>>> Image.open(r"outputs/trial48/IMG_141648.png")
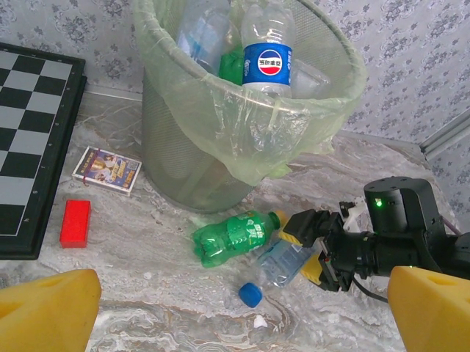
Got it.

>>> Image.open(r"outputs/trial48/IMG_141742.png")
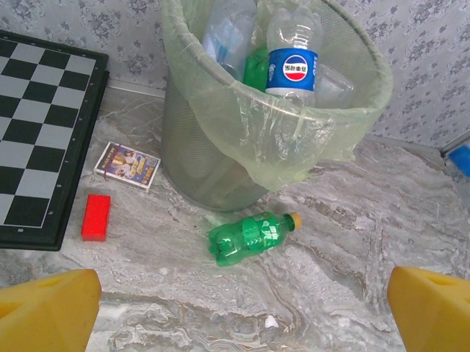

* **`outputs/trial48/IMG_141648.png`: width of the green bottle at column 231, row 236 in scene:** 0.057 m
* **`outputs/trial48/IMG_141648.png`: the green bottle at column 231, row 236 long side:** 0.148 m
